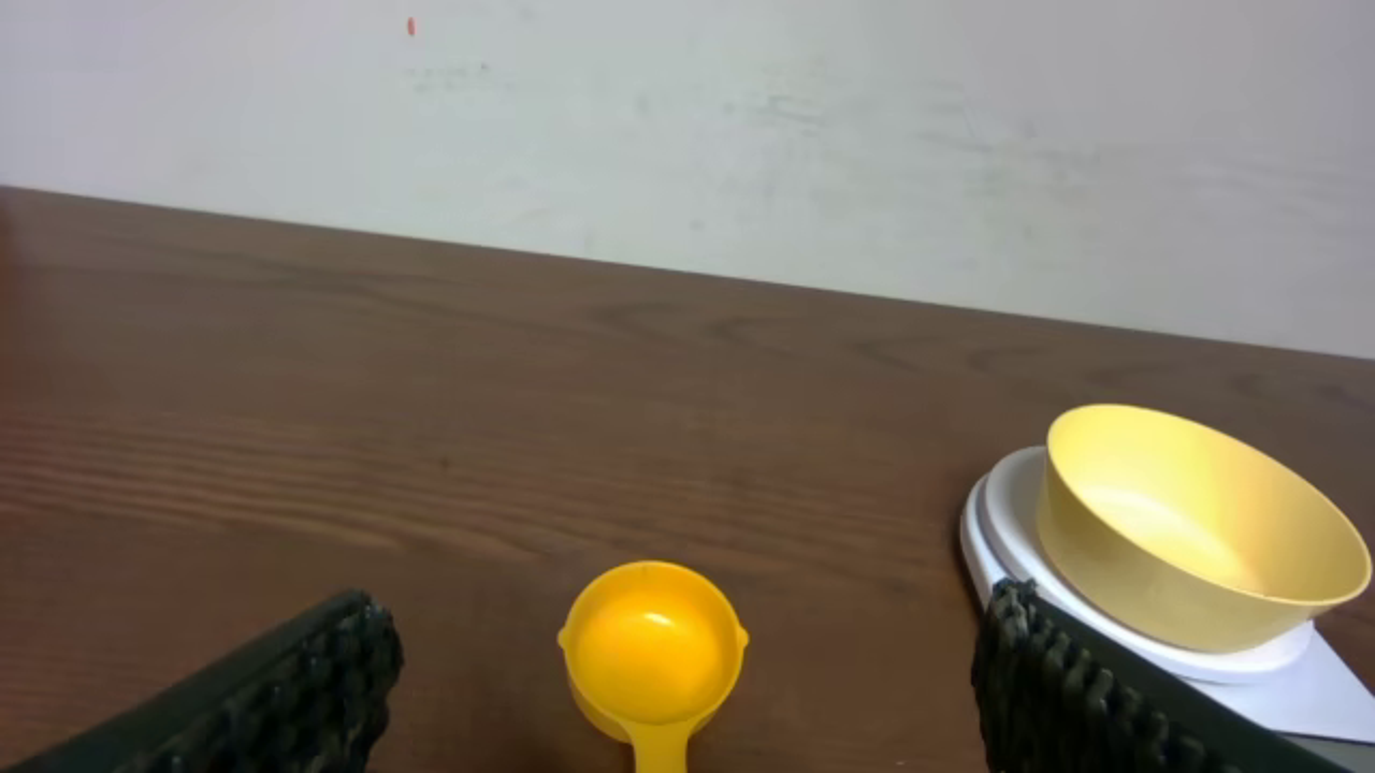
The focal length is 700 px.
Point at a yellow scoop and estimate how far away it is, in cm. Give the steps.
Pixel: (652, 636)
Opposite edges: (603, 732), (694, 573)
Span in the image = sqrt((694 - 603)^2 + (732 - 573)^2) = 183 px
True span ≈ 6.6 cm
Depth = focal length * true span / span in the image = 700 * 6.6 / 183 = 25.2 cm
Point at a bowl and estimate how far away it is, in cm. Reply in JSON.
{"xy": [1195, 537], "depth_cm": 32.4}
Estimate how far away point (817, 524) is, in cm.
35.7
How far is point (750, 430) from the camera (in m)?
0.42
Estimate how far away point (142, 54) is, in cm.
51.3
